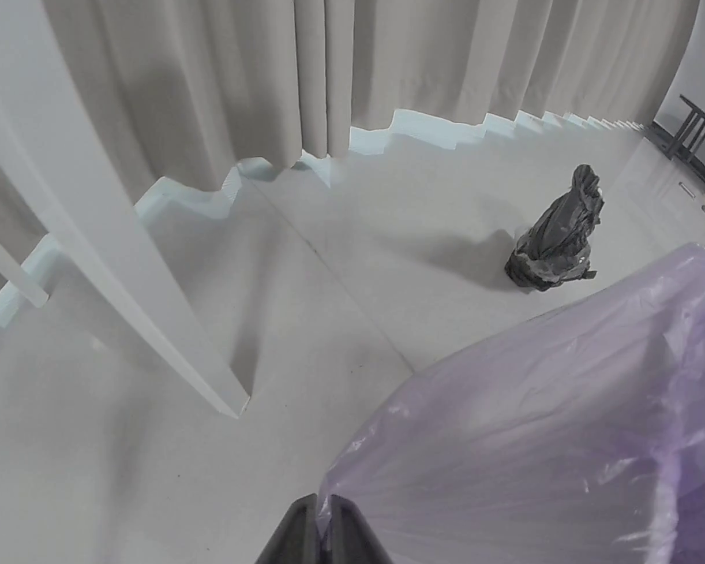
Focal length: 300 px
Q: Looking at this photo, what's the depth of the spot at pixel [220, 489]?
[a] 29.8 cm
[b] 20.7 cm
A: [b] 20.7 cm
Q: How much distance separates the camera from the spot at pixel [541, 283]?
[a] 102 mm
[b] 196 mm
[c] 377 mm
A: [c] 377 mm
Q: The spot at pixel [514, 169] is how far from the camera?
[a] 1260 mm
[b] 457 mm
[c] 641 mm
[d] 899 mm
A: [c] 641 mm
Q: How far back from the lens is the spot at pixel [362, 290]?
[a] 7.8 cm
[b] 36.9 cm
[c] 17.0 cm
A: [b] 36.9 cm
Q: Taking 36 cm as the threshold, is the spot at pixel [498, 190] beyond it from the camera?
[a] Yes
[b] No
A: [a] Yes
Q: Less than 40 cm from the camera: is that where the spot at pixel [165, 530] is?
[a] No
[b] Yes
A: [b] Yes
